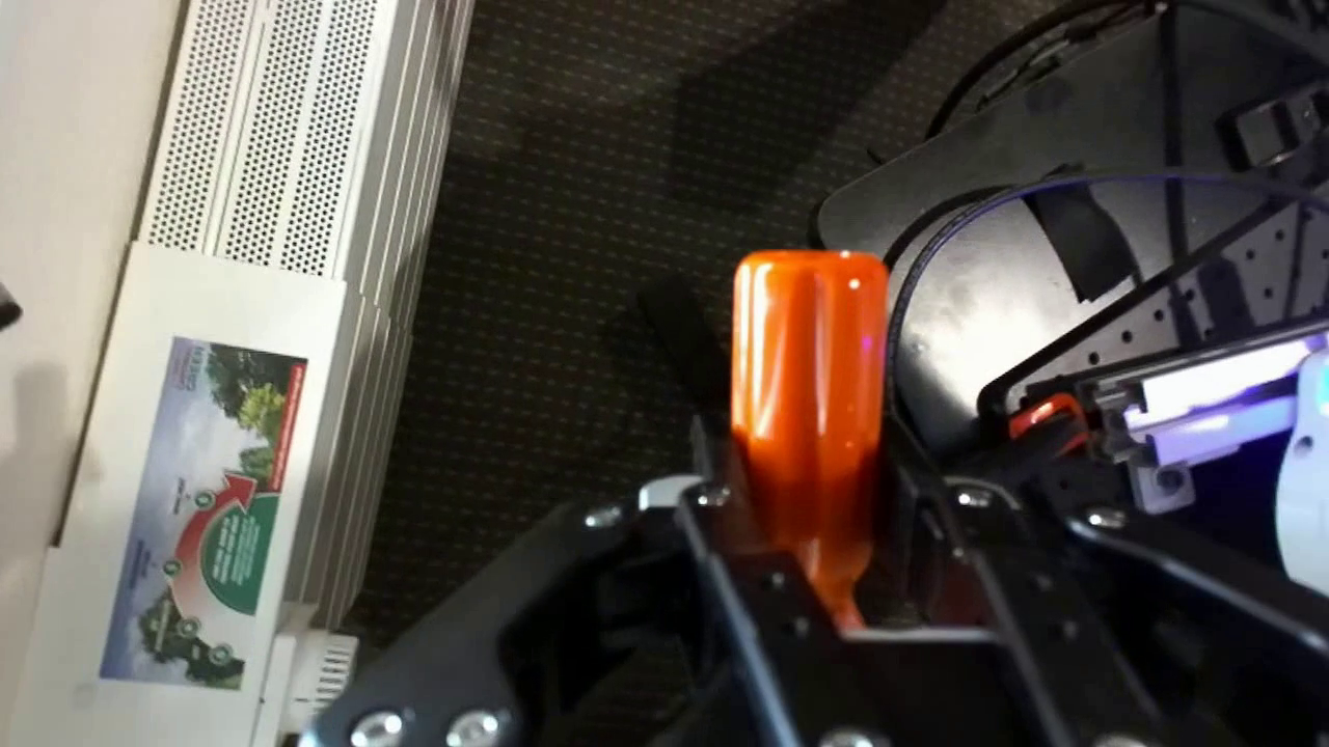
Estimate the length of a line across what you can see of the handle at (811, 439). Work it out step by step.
True span ≈ 2.8 cm
Endpoints: (734, 438), (880, 441)
Span in the image = sqrt((880 - 734)^2 + (441 - 438)^2) = 146 px
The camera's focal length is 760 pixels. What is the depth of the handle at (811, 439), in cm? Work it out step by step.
Depth = focal length * true span / span in the image = 760 * 2.8 / 146 = 14.6 cm
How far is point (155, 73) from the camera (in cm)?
41.8
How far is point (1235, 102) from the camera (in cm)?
48.5
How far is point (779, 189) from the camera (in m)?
1.192
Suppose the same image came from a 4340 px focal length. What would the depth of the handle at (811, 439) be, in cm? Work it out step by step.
Depth = focal length * true span / span in the image = 4340 * 2.8 / 146 = 83.2 cm
